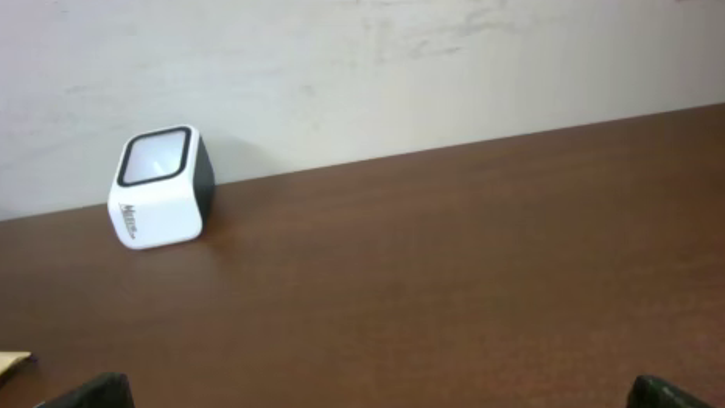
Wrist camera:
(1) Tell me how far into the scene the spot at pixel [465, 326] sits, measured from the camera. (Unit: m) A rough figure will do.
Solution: 0.35
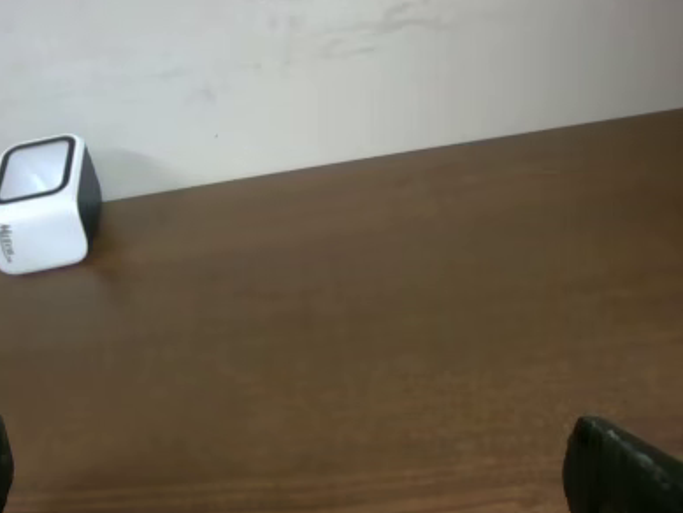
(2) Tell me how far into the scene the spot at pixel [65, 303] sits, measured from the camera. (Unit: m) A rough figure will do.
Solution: 0.46
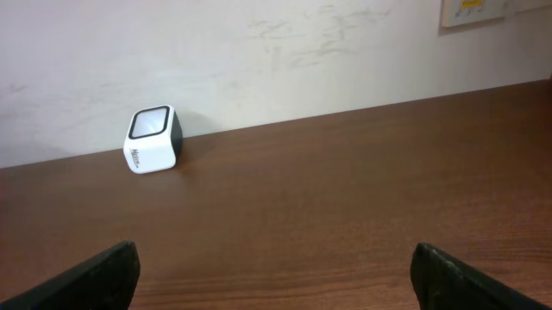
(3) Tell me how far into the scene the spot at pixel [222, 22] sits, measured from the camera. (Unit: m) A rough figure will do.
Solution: 0.54
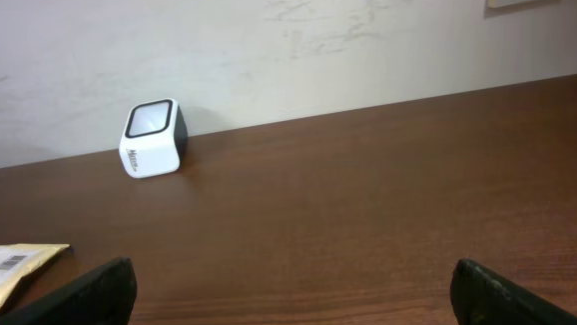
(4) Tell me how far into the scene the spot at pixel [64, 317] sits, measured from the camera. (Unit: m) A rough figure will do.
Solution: 0.07
